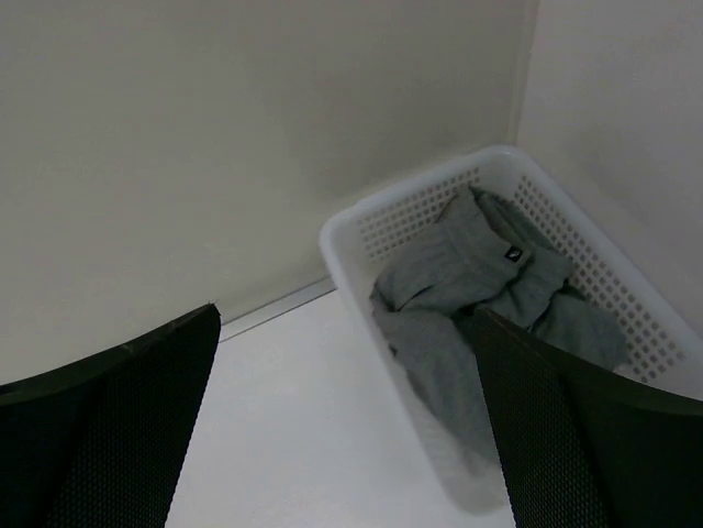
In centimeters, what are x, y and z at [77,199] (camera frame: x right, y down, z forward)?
(-23.6, -5.1, 35.4)

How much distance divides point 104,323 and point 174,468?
0.447m

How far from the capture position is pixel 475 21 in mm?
380

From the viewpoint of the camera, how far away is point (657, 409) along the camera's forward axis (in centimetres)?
6.3

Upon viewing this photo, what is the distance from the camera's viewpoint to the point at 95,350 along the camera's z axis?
1.711 ft

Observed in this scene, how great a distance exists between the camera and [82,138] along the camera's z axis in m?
0.316

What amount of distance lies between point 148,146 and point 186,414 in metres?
0.285

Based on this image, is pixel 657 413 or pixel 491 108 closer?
pixel 657 413

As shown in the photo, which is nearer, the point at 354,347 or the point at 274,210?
the point at 274,210

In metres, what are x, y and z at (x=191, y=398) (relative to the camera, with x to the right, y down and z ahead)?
(-0.051, 0.041, 0.128)

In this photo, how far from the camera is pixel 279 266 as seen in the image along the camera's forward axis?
21.34 inches

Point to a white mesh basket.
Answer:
(352, 259)

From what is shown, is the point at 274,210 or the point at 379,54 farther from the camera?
the point at 274,210

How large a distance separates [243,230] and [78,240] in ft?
0.497

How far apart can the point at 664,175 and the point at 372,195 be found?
279 mm

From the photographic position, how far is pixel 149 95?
31.2 cm

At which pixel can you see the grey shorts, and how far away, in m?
[472, 297], 0.421 m

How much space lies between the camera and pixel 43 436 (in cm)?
6.9

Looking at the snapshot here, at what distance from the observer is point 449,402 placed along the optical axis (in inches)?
15.37
